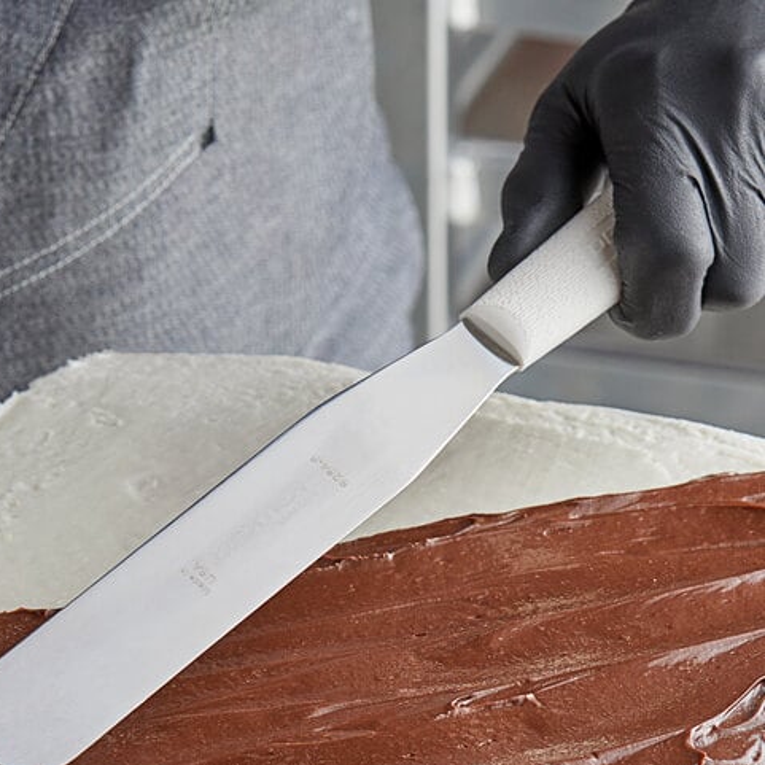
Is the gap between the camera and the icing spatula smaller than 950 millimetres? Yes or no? Yes
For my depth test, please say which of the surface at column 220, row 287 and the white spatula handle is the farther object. surface at column 220, row 287
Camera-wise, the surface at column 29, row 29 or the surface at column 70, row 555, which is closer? surface at column 70, row 555
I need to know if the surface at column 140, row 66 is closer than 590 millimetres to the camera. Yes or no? No
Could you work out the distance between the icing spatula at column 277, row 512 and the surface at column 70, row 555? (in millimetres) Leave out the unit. 100
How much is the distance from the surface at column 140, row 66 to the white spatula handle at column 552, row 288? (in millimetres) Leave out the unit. 272
